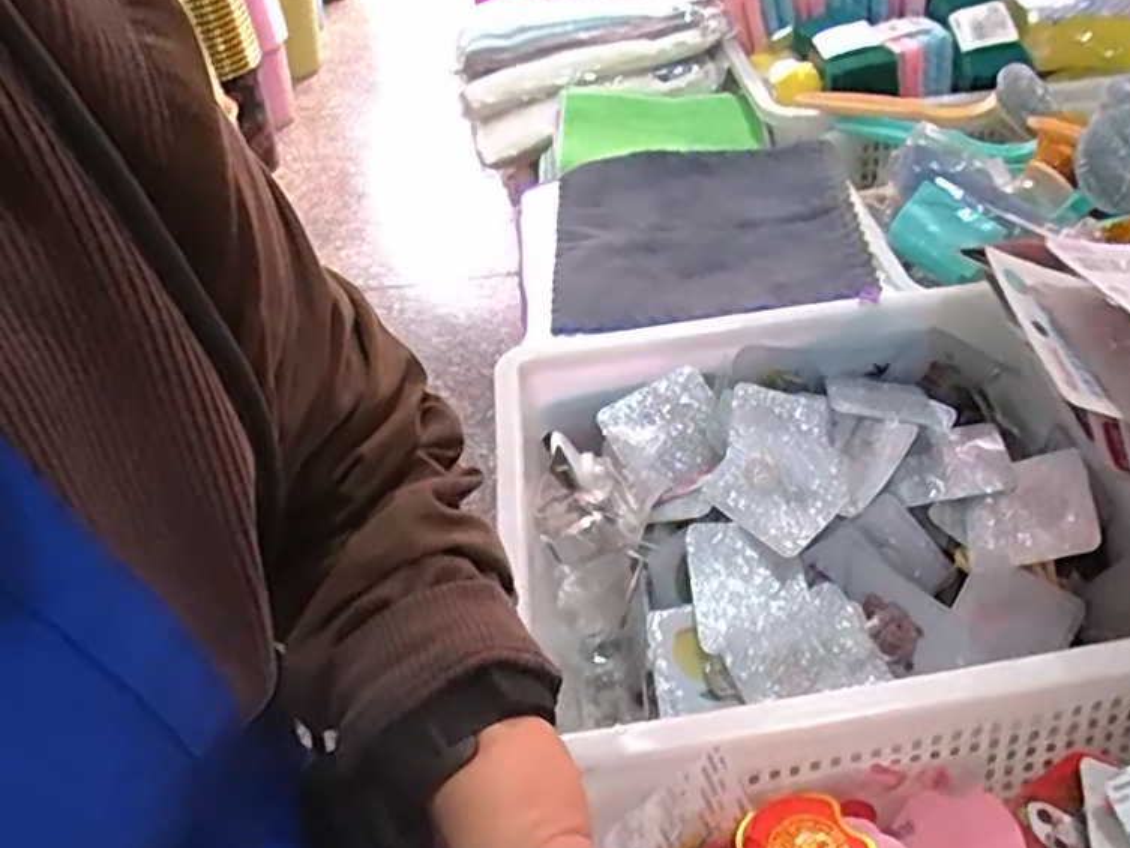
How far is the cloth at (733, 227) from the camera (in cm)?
77.7
